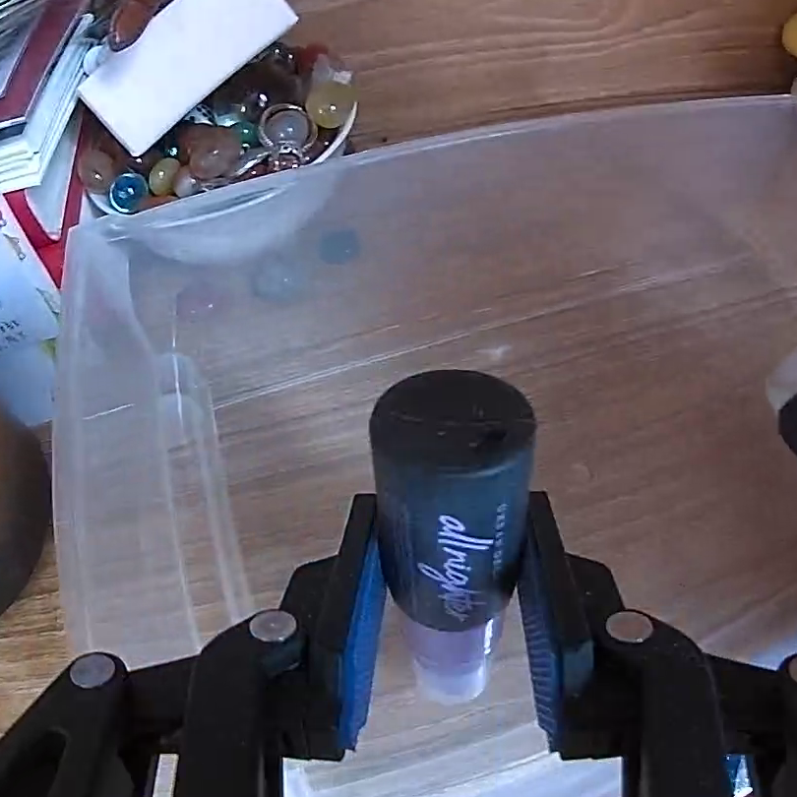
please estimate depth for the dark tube 8 cm
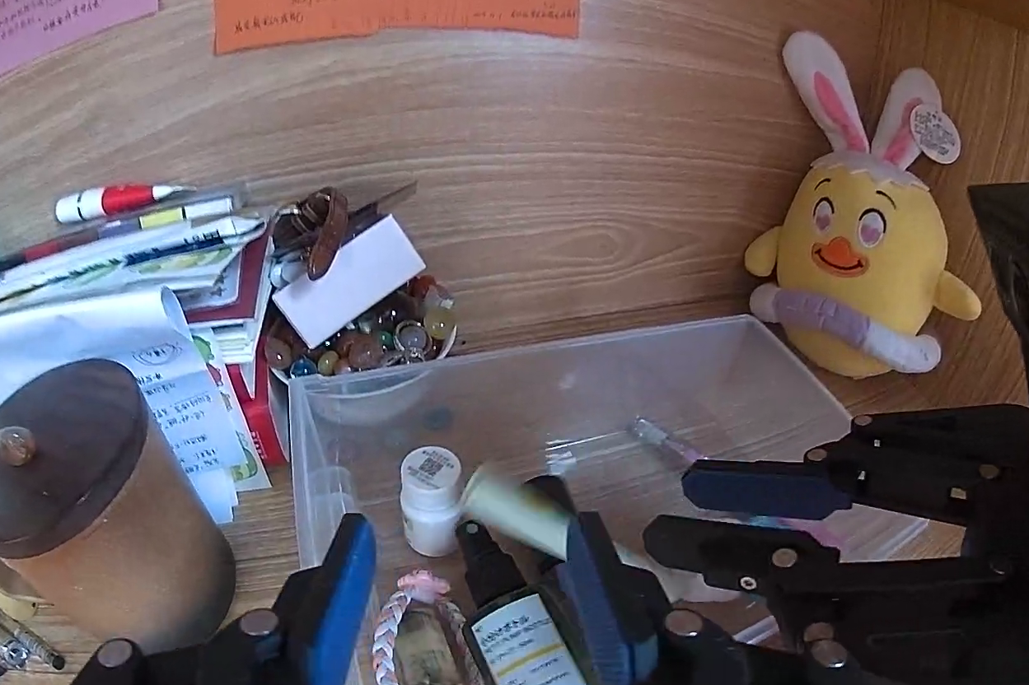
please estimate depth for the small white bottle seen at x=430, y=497 20 cm
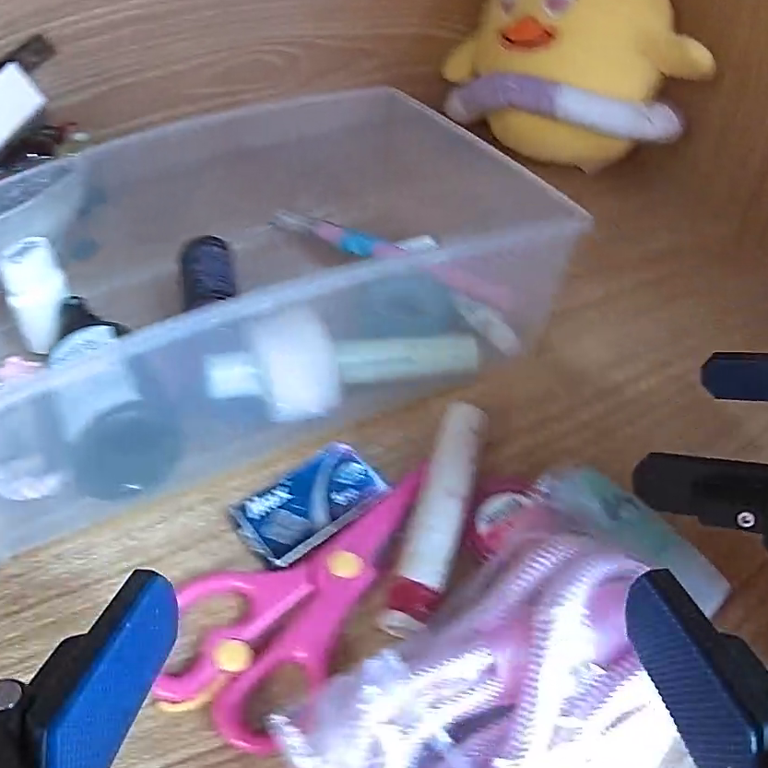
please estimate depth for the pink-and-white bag 12 cm
